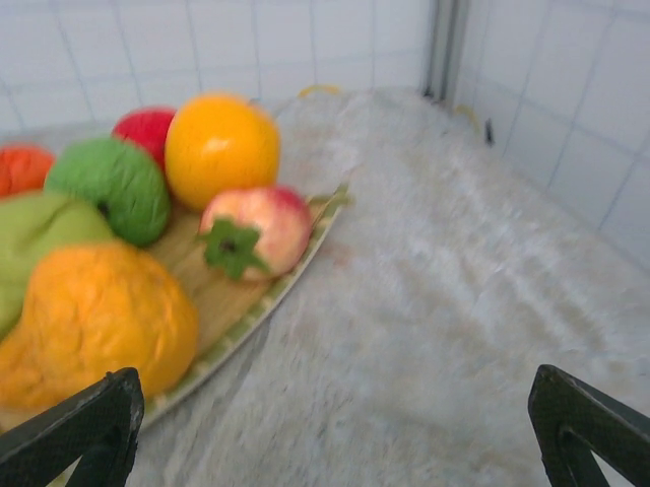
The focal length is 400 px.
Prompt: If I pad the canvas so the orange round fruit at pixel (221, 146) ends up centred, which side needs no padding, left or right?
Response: Right.

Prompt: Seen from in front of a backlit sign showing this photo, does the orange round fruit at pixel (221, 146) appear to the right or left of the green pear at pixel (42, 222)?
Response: Right.

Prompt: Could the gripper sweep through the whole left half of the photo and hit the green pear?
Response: Yes.

